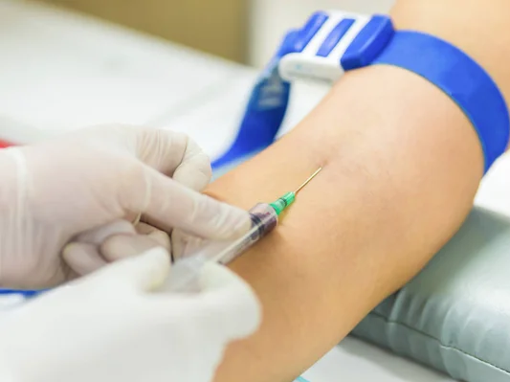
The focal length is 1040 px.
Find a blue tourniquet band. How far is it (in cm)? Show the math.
Pixel: (379, 52)
Endpoints: (258, 80), (491, 80)
Apparent span = 491 − 258 = 233 px
Real span ≈ 12.7 cm
Depth = focal length × real span ÷ apparent span = 1040 × 12.7 ÷ 233 = 56.7 cm
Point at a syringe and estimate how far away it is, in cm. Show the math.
Pixel: (232, 248)
Endpoints: (159, 290), (320, 169)
Apparent span = √((320 − 159)² + (290 − 169)²) = 201 px
Real span ≈ 8.8 cm
Depth = focal length × real span ÷ apparent span = 1040 × 8.8 ÷ 201 = 45.5 cm
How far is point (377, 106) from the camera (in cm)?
54.9
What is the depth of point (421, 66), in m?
0.557
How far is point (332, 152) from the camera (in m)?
0.535
